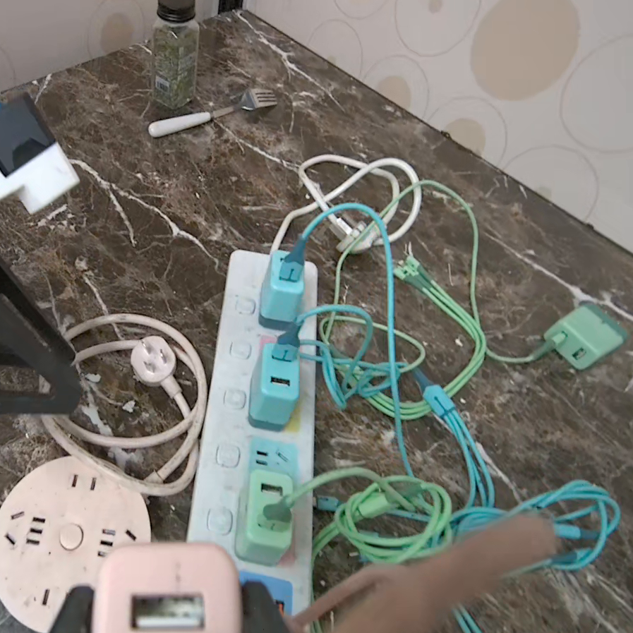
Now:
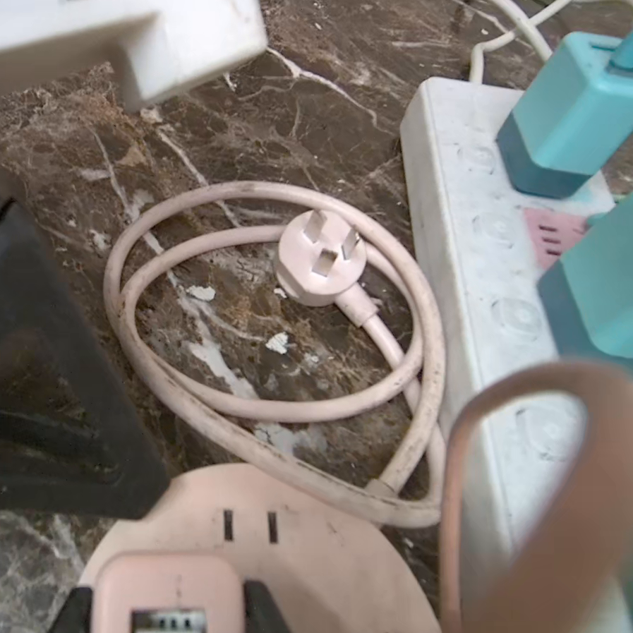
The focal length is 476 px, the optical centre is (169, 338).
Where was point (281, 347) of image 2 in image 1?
[130, 408]
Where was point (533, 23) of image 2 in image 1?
[326, 200]
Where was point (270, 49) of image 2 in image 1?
[162, 214]
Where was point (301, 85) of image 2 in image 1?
[177, 241]
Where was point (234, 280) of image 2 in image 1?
[112, 370]
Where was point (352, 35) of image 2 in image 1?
[218, 202]
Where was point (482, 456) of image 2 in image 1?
[198, 466]
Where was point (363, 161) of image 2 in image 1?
[202, 294]
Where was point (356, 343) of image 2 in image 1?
[170, 406]
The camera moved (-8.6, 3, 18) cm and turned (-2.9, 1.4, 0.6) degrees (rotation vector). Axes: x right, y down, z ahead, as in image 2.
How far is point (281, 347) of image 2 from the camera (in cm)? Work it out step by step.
Match in image 1: (130, 408)
Lens distortion: small
With the camera's turn undone = (130, 408) rotated by (2.9, -1.4, -0.6) degrees = (119, 384)
Parallax in x = 119 - 281 = -162 px
Pixels from centre = 119 - 169 = -50 px
Depth = (focal length * move right - pixels from centre * move ahead) / parallax = (476 * (-8.6) - (-50) * 18) / (-162) = (-4093.6 - (-900)) / (-162) = -3193.6 / (-162) = 19.7 cm
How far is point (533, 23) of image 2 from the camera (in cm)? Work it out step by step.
Match in image 1: (326, 200)
Lens distortion: small, but non-square pixels can throw off triangulation
Depth by eye ~ 30.9 cm
